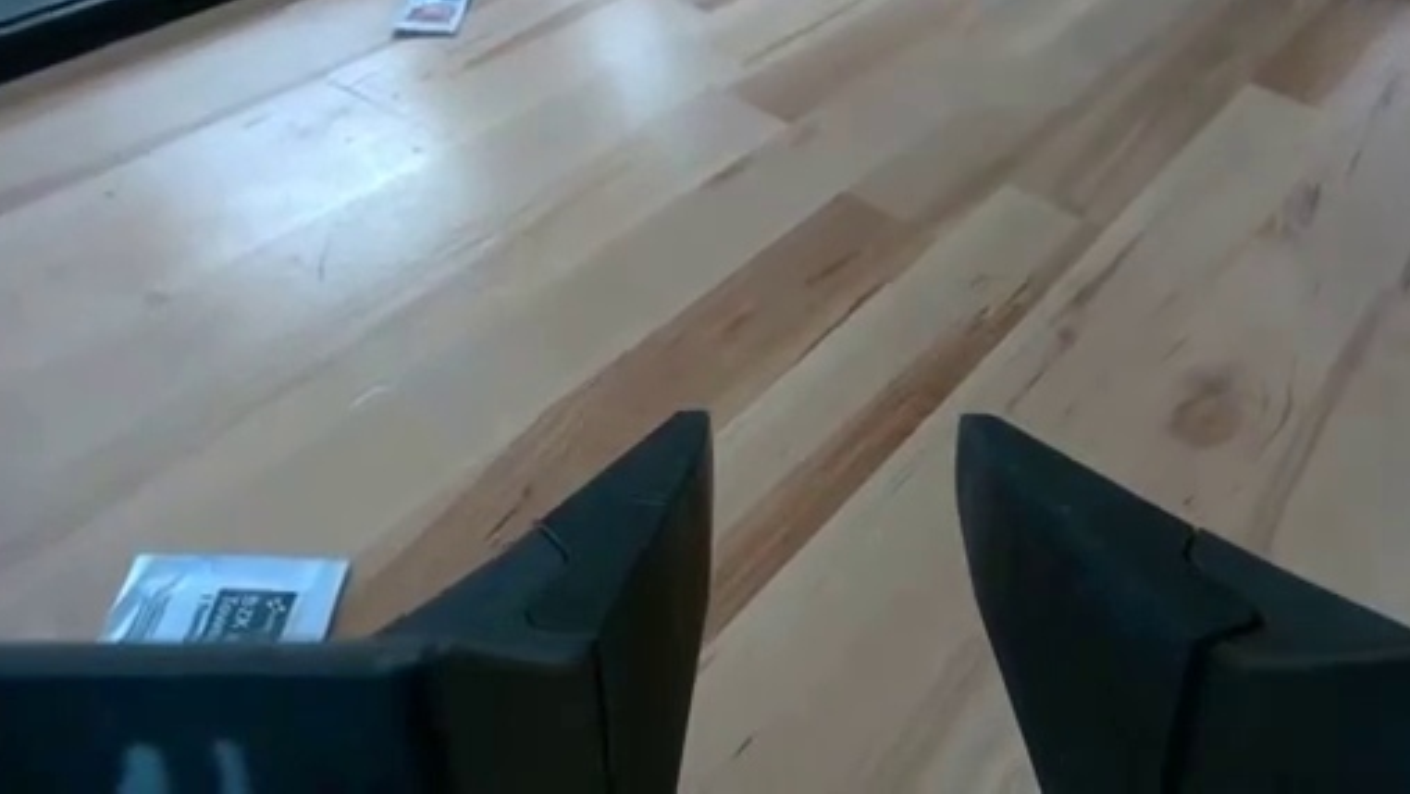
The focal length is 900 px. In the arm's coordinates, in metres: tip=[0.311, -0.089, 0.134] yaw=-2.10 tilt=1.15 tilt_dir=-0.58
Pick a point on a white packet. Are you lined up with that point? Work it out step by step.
White packet: pixel (195, 598)
Going straight down, the gripper lands: below the picture
Gap right in the picture ~ -0.145 m
Gap up in the picture ~ 0.045 m
Picture right, in the arm's axes = (cos(yaw), sin(yaw)) = (cos(-2.10), sin(-2.10)) = (-0.505, -0.863)
Picture up, in the arm's axes = (-sin(yaw), cos(yaw)) = (0.863, -0.505)
Move = gap right * picture right + gap up * picture up = -0.145 * (-0.505, -0.863) + 0.045 * (0.863, -0.505) = (0.112, 0.102) m
Goal = tip + move = (0.311, -0.089) + (0.112, 0.102) = (0.423, 0.013) m
Length of the move = sqrt(0.112**2 + 0.102**2) = 0.151 m
Lined up (within 0.02 m)? 0.151 >= 0.02, so no
